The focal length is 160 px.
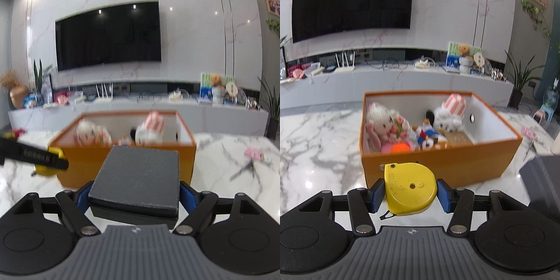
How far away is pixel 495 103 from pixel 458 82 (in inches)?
20.44

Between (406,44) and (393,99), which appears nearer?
(393,99)

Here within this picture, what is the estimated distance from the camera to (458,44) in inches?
52.40

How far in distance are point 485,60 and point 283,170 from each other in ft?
5.88

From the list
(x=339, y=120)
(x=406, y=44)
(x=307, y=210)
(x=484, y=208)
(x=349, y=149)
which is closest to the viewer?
(x=307, y=210)

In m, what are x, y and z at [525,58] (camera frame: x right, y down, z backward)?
(1.255, -0.967, -1.422)

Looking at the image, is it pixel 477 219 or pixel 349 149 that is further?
pixel 349 149

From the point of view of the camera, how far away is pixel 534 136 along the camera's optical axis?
474 millimetres

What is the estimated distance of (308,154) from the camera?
317 mm

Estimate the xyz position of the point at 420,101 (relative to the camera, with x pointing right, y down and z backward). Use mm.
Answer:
(2, -92, -380)

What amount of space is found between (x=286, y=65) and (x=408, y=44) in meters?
1.32

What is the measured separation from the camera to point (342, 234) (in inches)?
2.06

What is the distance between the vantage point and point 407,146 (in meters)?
0.28

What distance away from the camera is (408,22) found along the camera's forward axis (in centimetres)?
111.3

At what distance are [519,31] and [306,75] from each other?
2.23 meters

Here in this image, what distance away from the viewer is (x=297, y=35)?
92.0cm

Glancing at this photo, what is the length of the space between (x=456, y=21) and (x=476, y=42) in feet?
0.98

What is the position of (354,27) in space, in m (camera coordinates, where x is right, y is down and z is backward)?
(-0.548, -0.974, -1.055)

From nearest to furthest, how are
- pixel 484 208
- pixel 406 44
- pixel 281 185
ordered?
pixel 484 208, pixel 281 185, pixel 406 44

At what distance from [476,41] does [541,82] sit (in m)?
1.22

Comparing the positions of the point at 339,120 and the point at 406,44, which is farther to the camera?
the point at 406,44

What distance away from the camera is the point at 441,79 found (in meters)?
1.34

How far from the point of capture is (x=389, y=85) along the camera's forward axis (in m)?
1.31
